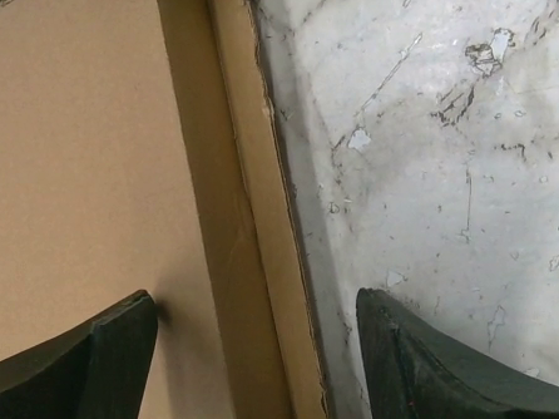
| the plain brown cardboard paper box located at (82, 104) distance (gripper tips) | 3.4 inches |
